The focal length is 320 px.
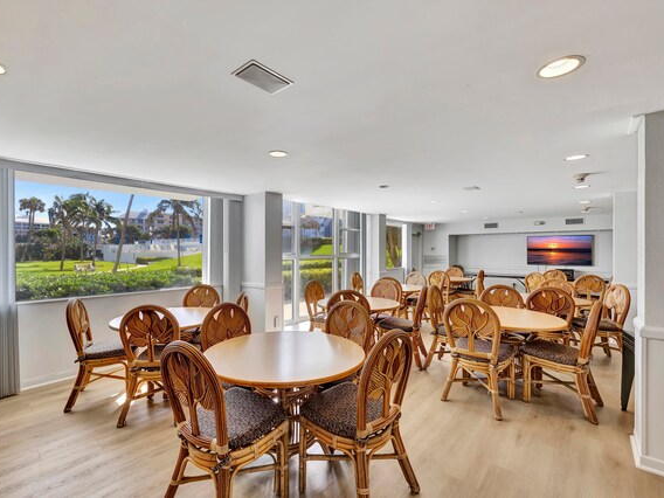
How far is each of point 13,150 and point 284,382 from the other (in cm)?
307

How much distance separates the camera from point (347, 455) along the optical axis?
1.66 metres

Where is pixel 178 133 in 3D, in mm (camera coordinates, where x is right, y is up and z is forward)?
(-1128, 842, 2312)

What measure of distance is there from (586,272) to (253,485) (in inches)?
381

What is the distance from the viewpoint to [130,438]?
2330 millimetres

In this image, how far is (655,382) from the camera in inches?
82.8

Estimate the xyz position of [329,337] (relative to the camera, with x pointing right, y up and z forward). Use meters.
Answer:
(-0.03, -0.68, 2.47)

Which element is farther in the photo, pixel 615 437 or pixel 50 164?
pixel 50 164

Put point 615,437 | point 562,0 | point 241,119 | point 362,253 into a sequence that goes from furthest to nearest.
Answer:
point 362,253 → point 615,437 → point 241,119 → point 562,0

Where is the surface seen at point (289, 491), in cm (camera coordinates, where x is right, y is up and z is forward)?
(-25, -139, 184)

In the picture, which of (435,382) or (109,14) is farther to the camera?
(435,382)

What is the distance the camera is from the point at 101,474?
6.38ft

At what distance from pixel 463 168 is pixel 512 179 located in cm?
97

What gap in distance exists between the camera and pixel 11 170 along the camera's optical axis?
301 cm

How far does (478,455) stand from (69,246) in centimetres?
451

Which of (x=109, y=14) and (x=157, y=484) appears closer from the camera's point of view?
(x=109, y=14)

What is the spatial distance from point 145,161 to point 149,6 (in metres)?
2.27

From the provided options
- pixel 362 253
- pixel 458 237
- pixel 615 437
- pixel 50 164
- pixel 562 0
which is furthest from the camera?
pixel 458 237

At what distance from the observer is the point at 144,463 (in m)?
2.06

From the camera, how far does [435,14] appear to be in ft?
3.80

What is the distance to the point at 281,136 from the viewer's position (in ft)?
7.89

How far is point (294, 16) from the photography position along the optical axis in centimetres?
115

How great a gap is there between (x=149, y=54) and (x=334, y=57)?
80 centimetres
